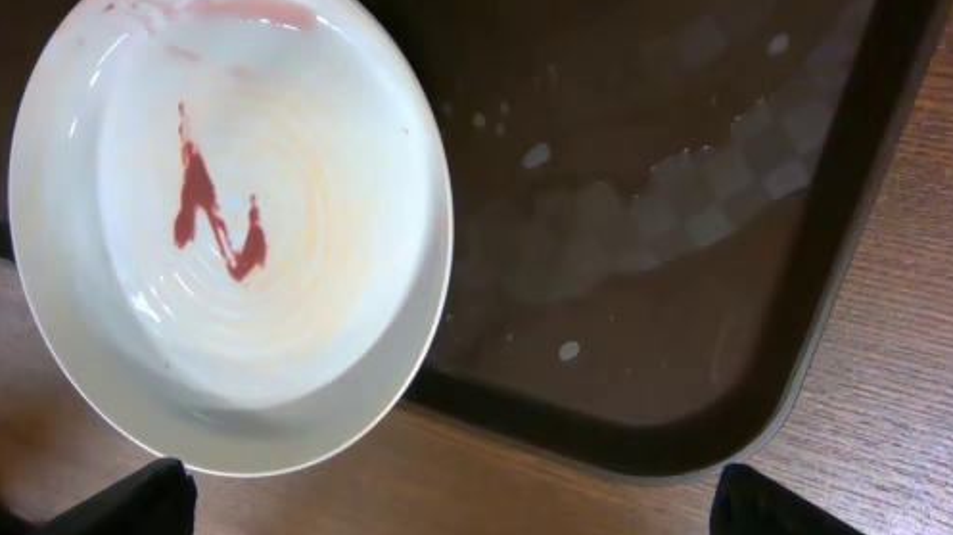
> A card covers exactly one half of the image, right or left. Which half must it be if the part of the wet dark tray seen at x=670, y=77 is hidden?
right
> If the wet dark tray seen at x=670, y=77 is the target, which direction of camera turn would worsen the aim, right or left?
left
